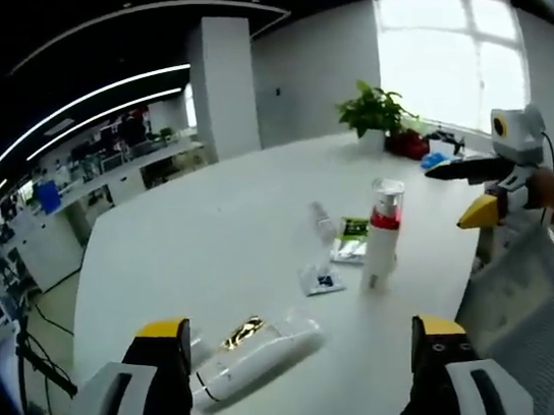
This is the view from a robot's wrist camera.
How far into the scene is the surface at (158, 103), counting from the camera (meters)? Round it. 4.12
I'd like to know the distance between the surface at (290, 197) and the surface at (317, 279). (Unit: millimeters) 321
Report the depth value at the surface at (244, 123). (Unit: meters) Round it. 2.75
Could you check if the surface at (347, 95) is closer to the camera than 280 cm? yes
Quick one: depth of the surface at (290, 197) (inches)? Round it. 24
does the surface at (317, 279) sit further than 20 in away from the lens no
